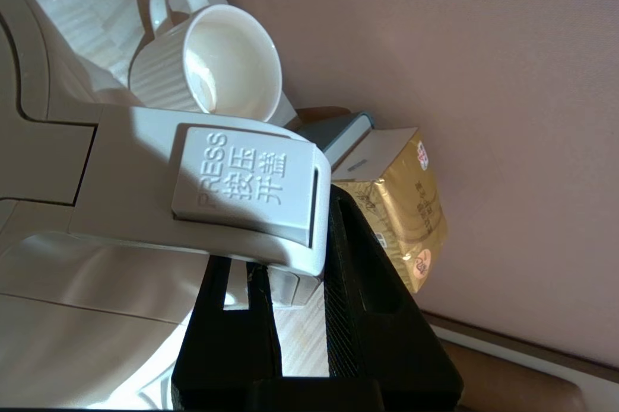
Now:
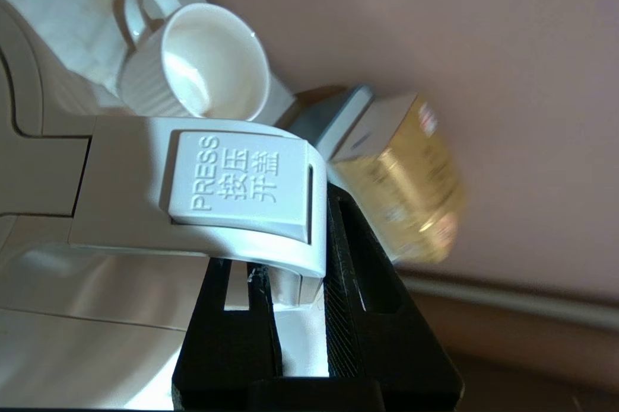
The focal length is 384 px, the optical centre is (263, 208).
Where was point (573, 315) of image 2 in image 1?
[525, 362]
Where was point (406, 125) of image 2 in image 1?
[405, 156]
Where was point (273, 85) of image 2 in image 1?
[282, 96]
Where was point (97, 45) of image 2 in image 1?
[115, 25]
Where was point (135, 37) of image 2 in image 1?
[155, 26]
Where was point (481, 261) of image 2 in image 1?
[447, 299]
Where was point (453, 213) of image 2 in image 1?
[428, 250]
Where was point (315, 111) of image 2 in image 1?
[316, 128]
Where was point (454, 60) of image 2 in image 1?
[456, 103]
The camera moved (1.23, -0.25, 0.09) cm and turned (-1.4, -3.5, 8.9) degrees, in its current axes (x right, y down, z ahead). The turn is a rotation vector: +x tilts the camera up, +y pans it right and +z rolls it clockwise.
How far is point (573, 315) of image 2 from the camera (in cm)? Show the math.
Same point in image 1: (525, 362)
Lens distortion: small
Corrected for the turn = (525, 362) rotated by (1.4, 3.5, -8.9) degrees = (580, 313)
Shift in x = 580 - 573 = 7 px, too small to triangulate
Depth by eye: about 58.2 cm
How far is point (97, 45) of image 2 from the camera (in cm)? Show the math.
Same point in image 1: (115, 25)
Lens distortion: small
Corrected for the turn = (115, 25) rotated by (1.4, 3.5, -8.9) degrees = (113, 41)
Shift in x = 113 - 97 = 16 px
Pixels from centre = 113 - 263 = -150 px
Depth = (focal length * move right - pixels from centre * move ahead) / shift = (384 * 1.23 - (-150) * 0.09) / 16 = (472.32 - (-13.5)) / 16 = 485.82 / 16 = 30.4 cm
